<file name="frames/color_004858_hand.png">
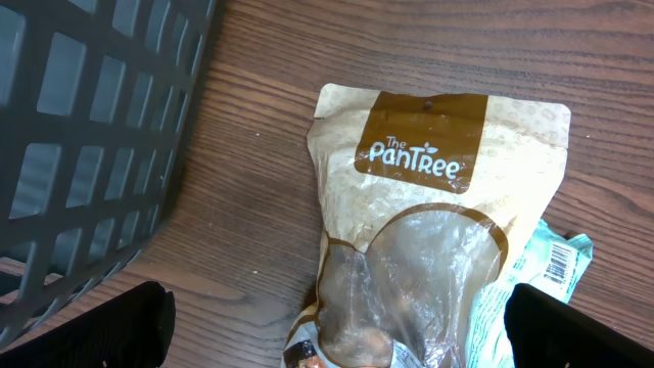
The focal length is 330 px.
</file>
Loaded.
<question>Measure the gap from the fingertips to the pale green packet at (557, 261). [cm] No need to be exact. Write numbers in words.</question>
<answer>nineteen centimetres</answer>
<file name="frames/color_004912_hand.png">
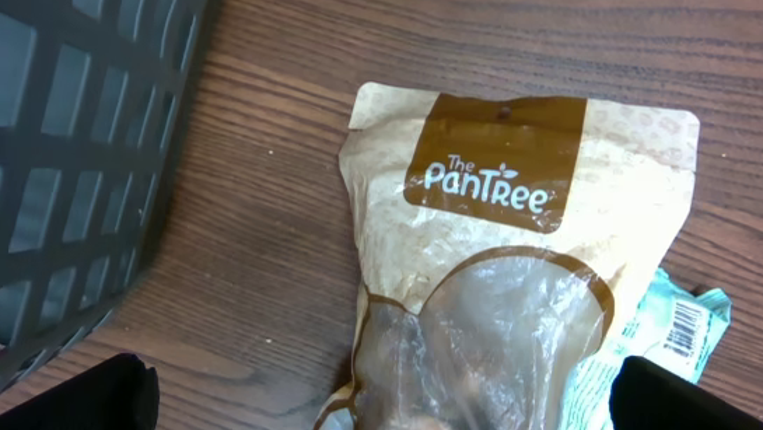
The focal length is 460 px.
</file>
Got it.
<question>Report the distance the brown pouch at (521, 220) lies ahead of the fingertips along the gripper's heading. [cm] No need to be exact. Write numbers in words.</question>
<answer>ten centimetres</answer>
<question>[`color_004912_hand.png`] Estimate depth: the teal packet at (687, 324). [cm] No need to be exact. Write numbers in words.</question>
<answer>twenty-two centimetres</answer>
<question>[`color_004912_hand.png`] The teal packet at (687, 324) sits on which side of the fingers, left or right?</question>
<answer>right</answer>
